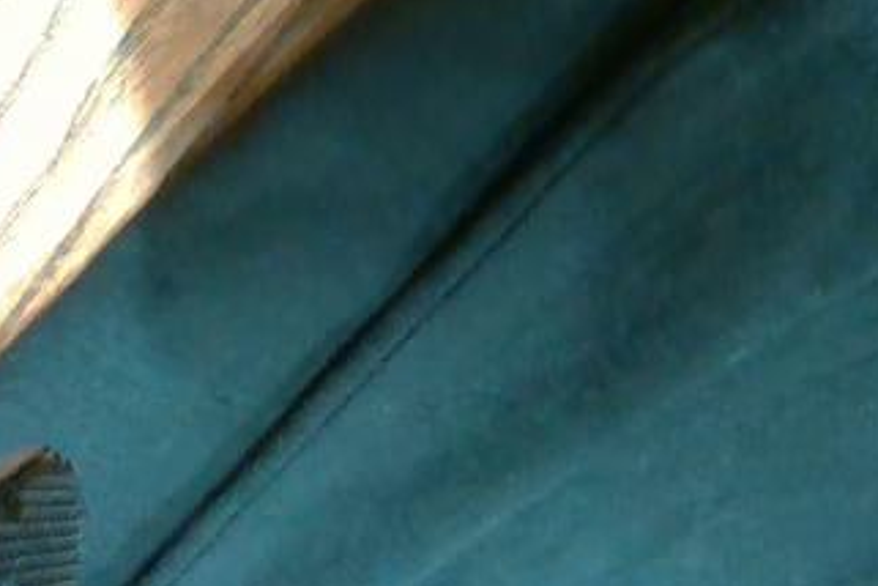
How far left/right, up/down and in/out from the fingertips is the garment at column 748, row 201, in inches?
1.8 inches right / 0.1 inches up / 2.7 inches forward.
